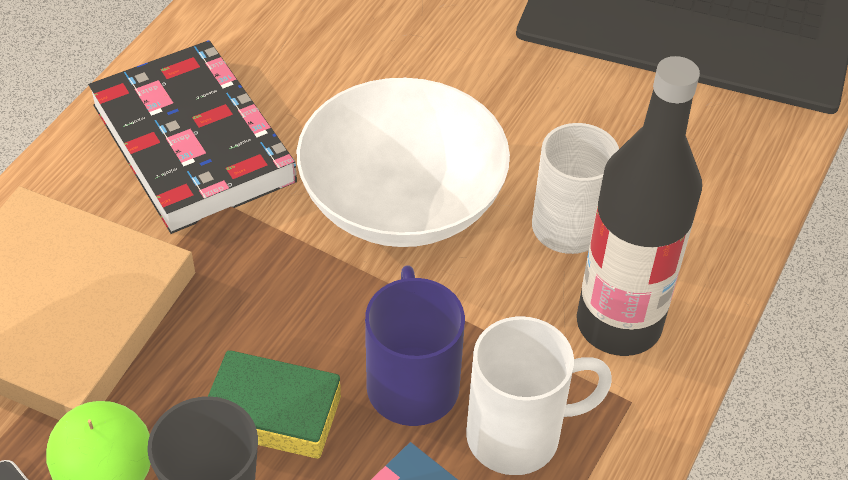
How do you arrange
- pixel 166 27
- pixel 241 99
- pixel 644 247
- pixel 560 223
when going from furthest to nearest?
pixel 166 27, pixel 241 99, pixel 560 223, pixel 644 247

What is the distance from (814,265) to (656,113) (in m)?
1.43

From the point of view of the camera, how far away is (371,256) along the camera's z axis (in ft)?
3.97

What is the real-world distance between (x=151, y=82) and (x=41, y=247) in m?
0.22

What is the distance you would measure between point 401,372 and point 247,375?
5.33 inches

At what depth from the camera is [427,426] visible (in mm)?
1099

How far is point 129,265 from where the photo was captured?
1.16 metres

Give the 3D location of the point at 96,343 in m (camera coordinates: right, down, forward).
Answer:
(-0.271, 0.086, 1.105)

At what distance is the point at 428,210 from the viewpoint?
1.24 m

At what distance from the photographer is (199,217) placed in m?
1.23

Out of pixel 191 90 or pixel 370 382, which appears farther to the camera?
pixel 191 90

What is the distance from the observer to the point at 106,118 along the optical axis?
1.29m

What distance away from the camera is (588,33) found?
4.551ft

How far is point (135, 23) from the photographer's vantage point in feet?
8.63

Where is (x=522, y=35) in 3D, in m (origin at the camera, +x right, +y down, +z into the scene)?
(0.102, -0.212, 1.388)

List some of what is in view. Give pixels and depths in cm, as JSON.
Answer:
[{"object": "bowl", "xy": [403, 160], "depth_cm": 127.9}, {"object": "box", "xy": [77, 300], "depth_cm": 113.2}]

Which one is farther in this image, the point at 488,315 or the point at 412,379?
the point at 488,315

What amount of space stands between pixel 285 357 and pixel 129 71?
361 mm
